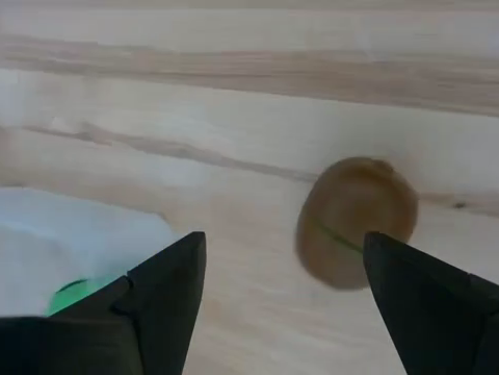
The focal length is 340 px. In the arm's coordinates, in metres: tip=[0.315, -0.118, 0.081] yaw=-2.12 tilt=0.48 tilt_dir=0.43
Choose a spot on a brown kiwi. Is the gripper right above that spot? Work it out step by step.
Brown kiwi: at (362, 201)
Going straight down, the gripper lands at: (321, 224)
Gap right in the image ≈ 0.017 m
Gap up in the image ≈ 0.010 m
Image right, in the arm's axes = (cos(yaw), sin(yaw)) = (cos(-2.12), sin(-2.12)) = (-0.522, -0.853)
Image up, in the arm's axes = (-sin(yaw), cos(yaw)) = (0.853, -0.522)
Move = gap right × image right + gap up × image up = 0.017 × (-0.522, -0.853) + 0.010 × (0.853, -0.522) = (0.000, -0.020) m
Target = tip + move = (0.315, -0.118) + (0.000, -0.020) = (0.315, -0.138) m
Distance to move = √(0.000² + (-0.020)²) = 0.02000 m
Lined up (within 0.02 m)? 0.02000 ≥ 0.02, so no
